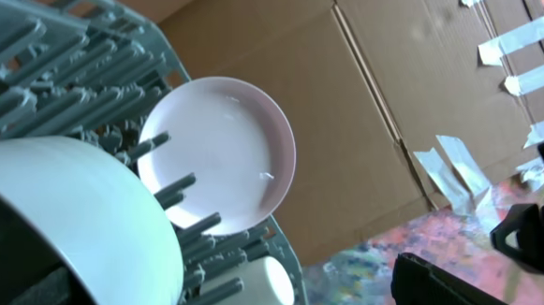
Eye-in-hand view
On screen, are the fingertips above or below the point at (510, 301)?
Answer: The fingertips appear above the point at (510, 301) in the camera image.
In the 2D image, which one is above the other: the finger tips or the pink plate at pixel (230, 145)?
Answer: The pink plate at pixel (230, 145) appears above the finger tips in the 2D image.
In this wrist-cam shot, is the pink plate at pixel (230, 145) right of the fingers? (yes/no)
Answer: No
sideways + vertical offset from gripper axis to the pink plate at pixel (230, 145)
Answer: Move 2.2 cm left and 8.2 cm down.
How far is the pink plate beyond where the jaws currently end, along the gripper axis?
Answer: Estimated 27.3 cm.
